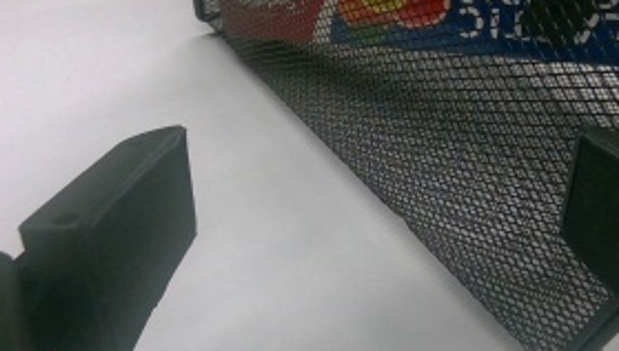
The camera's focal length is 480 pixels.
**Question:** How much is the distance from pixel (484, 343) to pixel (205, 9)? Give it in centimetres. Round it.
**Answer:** around 28 cm

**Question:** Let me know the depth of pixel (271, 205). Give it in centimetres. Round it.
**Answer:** around 23 cm

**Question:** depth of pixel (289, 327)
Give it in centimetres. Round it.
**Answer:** around 19 cm

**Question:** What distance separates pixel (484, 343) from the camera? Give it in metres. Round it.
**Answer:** around 0.18 m

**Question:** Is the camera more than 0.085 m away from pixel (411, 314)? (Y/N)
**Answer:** Y

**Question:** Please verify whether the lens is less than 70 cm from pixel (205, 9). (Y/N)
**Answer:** Y

